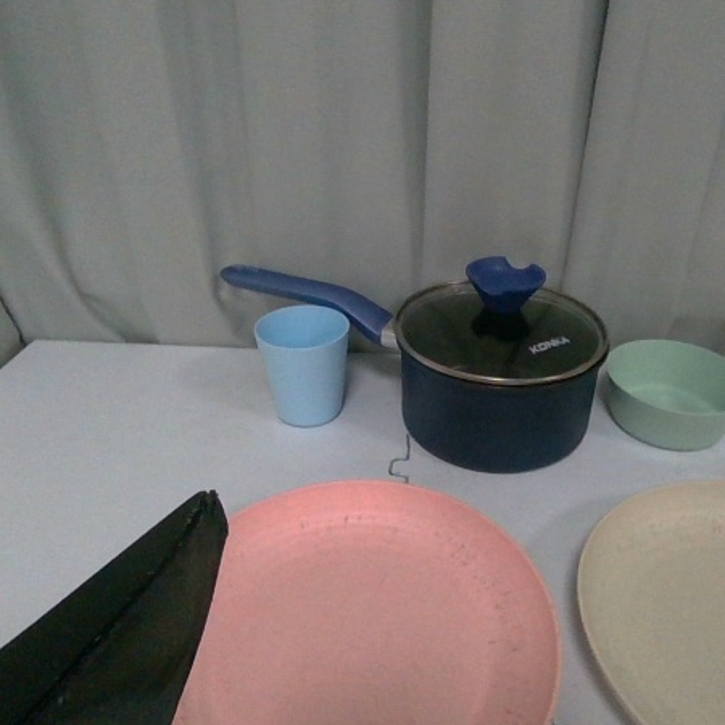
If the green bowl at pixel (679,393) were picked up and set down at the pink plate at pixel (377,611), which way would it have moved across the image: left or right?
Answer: Left
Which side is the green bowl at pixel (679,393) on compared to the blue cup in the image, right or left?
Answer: Right
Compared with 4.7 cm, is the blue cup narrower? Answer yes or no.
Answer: No
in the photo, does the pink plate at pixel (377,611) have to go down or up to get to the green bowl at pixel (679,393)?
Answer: Up
